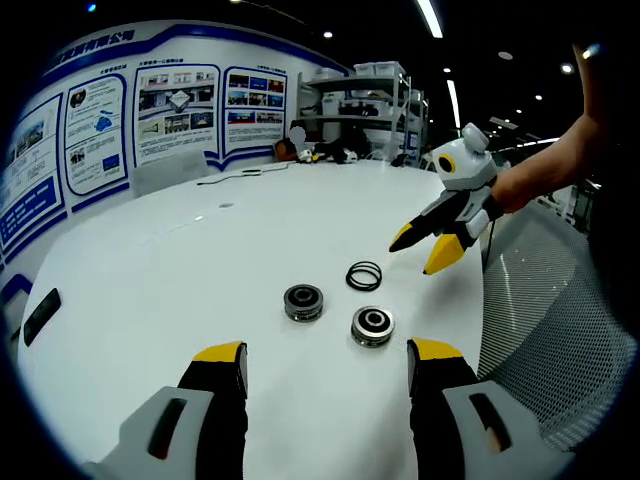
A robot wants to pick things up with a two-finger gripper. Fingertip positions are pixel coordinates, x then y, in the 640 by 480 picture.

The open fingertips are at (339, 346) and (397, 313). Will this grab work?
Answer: Yes

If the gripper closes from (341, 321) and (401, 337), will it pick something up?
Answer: Yes

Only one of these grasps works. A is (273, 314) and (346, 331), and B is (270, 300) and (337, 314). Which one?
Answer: B

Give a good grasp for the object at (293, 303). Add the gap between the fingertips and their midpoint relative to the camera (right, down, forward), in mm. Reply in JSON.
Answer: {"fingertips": [[274, 306], [332, 304]], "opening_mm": 62, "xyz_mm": [-24, 66, 222]}

